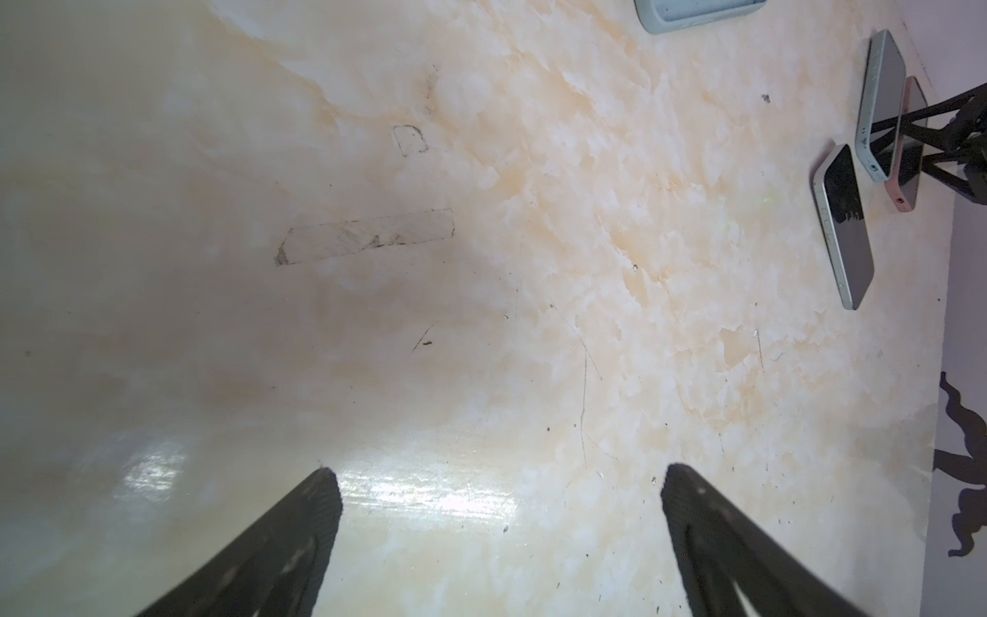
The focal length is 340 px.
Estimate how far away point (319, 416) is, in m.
0.128
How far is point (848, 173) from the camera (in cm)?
33.4
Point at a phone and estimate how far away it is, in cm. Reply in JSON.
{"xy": [834, 181], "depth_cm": 31.8}
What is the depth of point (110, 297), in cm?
10.2
